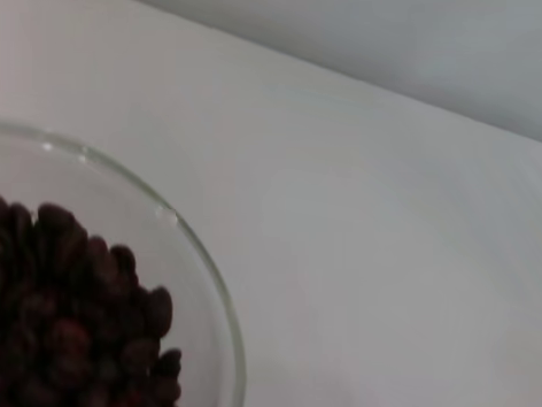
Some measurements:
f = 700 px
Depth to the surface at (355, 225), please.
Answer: 370 millimetres.
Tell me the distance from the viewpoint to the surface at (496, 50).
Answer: 533 millimetres.
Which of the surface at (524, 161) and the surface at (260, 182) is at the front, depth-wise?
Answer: The surface at (260, 182).
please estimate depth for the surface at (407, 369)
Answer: 321 millimetres.
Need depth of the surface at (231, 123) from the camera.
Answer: 355 millimetres.
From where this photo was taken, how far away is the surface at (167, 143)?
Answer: 312 millimetres.
